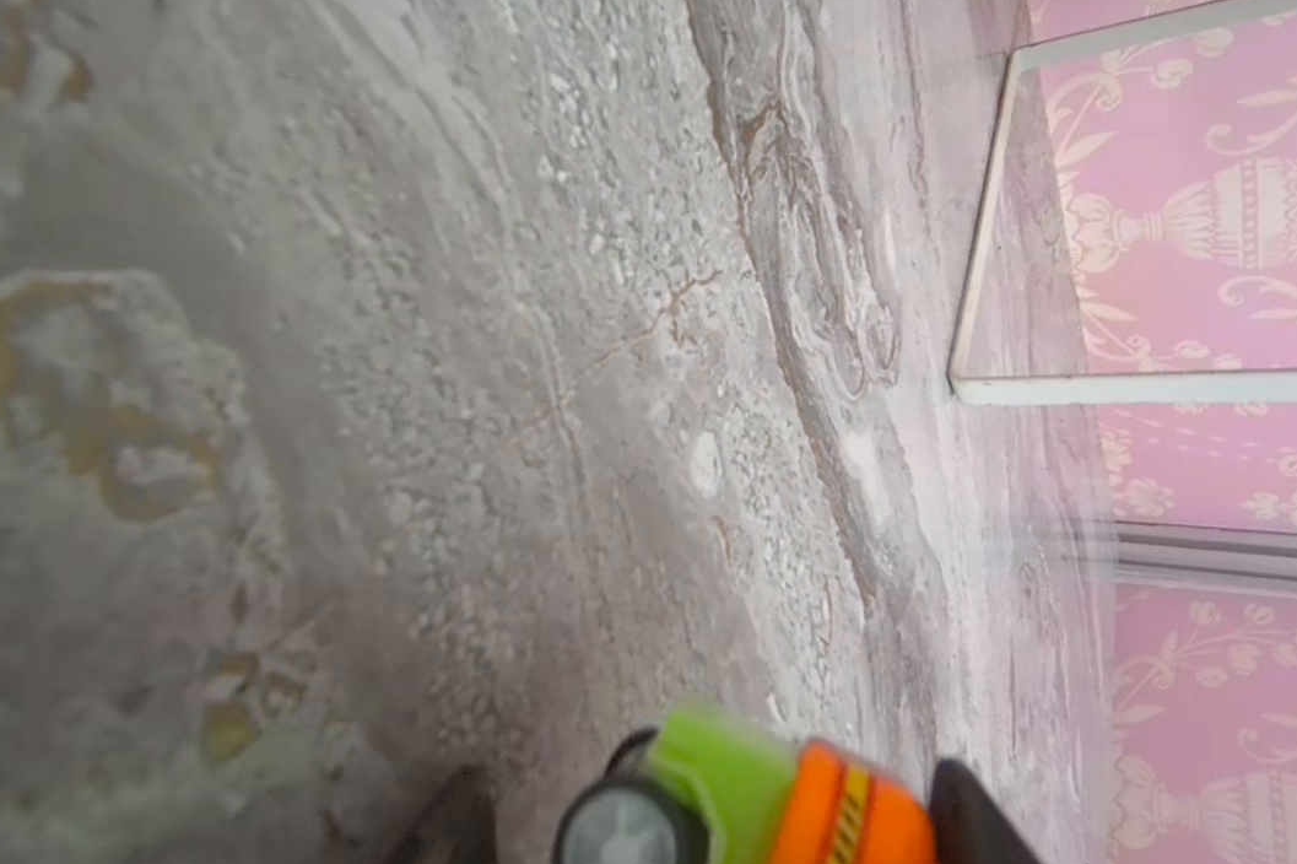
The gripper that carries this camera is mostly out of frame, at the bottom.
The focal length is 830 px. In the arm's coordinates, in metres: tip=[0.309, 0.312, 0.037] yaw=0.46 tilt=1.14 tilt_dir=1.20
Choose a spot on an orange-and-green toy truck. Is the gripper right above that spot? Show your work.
Orange-and-green toy truck: at (741, 862)
Spot straight below the gripper: (703, 816)
Offset right in the picture ~ -0.013 m (measured in the arm's xy plane; from this camera angle, the point appears right of the landing spot)
Offset up in the picture ~ 0.002 m
Picture right, in the arm's axes = (cos(yaw), sin(yaw)) = (cos(0.46), sin(0.46)) = (0.896, 0.444)
Picture up, in the arm's axes = (-sin(yaw), cos(yaw)) = (-0.444, 0.896)
Move = offset right * picture right + offset up * picture up = -0.013 * (0.896, 0.444) + 0.002 * (-0.444, 0.896) = (-0.013, -0.004) m
Target = tip + move = (0.309, 0.312) + (-0.013, -0.004) = (0.296, 0.308) m
Length of the move = sqrt((-0.013)**2 + (-0.004)**2) = 0.014 m
Lined up (within 0.02 m)? 0.014 < 0.02, so yes
